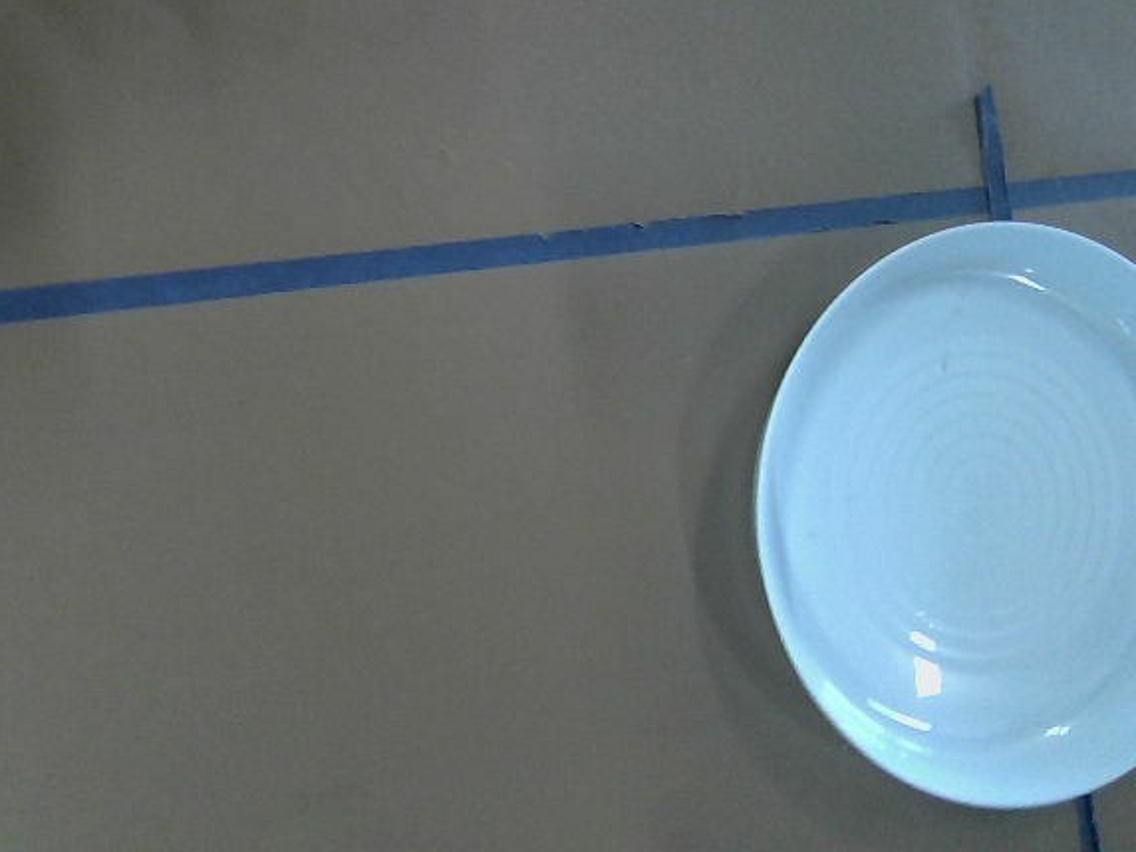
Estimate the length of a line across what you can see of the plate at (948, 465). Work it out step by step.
Real size: about 18.3 cm
Edges: (945, 231), (945, 797)
Size in pixels = 797 - 231 = 566 px
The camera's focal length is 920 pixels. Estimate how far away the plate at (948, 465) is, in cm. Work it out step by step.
Depth = focal length * real size / size in pixels = 920 * 18.3 / 566 = 29.7 cm
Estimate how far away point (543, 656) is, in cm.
28.6
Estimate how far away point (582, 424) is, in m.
0.292
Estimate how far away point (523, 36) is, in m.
0.296
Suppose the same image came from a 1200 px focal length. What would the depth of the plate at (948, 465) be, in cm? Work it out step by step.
Depth = focal length * real size / size in pixels = 1200 * 18.3 / 566 = 38.8 cm
